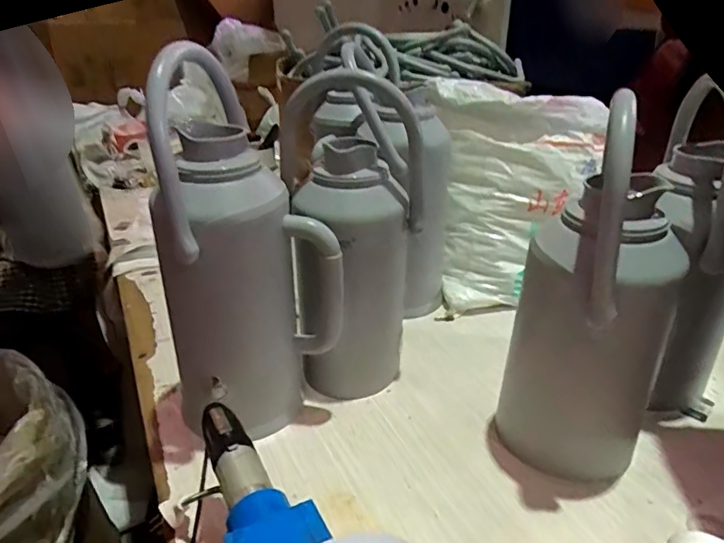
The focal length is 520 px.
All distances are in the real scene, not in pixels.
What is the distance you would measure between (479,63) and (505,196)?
1.974ft

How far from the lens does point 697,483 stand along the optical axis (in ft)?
2.075

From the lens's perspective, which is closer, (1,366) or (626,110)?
(626,110)

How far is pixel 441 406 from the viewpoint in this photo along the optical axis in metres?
0.750

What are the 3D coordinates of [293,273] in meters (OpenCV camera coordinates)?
(-0.084, 0.002, 0.646)

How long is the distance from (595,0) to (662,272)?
3.399 ft

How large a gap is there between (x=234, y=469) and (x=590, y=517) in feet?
1.325

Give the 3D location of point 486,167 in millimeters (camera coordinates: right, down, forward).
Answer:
(220, -184, 929)

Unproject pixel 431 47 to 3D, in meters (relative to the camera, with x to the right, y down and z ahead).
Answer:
(0.173, -0.560, 1.312)

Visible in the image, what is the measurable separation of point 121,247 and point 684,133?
1.128 metres

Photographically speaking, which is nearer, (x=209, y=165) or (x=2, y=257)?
(x=209, y=165)

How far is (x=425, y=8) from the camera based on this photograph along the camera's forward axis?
2.184 m

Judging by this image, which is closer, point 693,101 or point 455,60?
point 693,101

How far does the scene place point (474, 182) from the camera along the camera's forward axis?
0.939 m

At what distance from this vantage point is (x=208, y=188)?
557mm

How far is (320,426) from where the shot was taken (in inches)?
28.23

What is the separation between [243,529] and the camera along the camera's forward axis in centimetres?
38.4

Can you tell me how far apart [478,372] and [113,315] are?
788mm

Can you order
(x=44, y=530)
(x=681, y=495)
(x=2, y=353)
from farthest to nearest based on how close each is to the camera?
(x=2, y=353) > (x=44, y=530) > (x=681, y=495)

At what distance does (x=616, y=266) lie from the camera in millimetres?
480

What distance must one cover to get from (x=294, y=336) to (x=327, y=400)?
129 mm

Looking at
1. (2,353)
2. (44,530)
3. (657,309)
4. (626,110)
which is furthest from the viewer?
(2,353)

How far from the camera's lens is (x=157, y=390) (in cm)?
76.6
